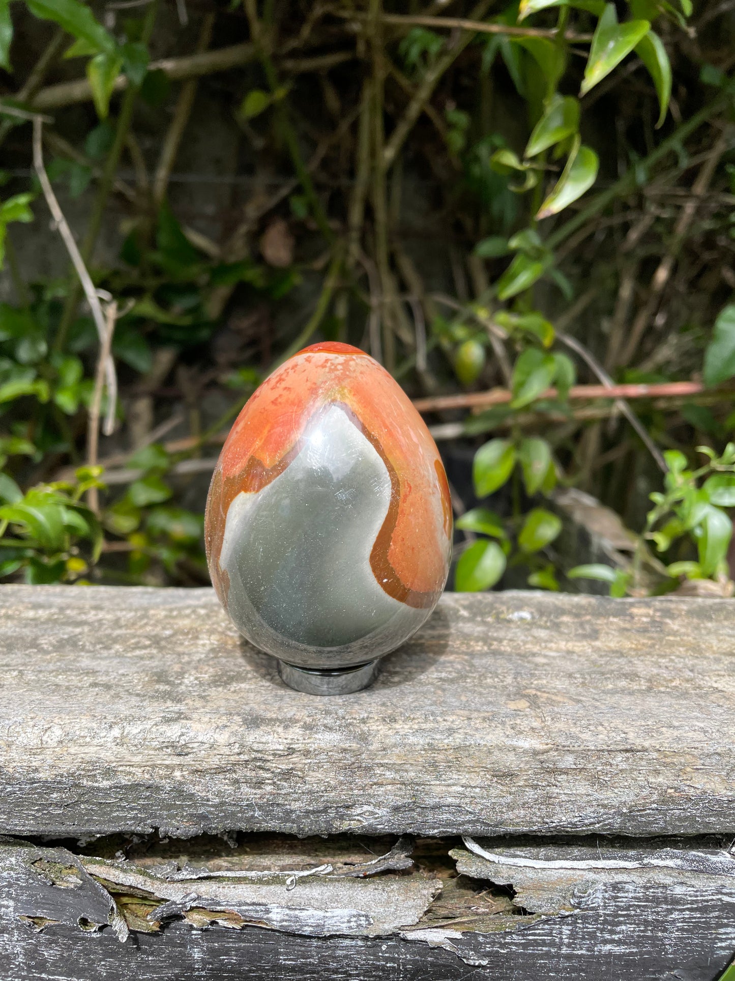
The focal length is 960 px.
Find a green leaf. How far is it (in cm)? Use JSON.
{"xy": [656, 68], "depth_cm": 29.6}
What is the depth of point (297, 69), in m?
0.464
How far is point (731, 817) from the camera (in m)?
0.245
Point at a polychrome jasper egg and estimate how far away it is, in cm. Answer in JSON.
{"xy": [328, 517], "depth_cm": 23.2}
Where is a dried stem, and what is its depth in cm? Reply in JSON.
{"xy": [78, 268], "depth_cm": 37.1}
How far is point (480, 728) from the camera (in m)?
0.252
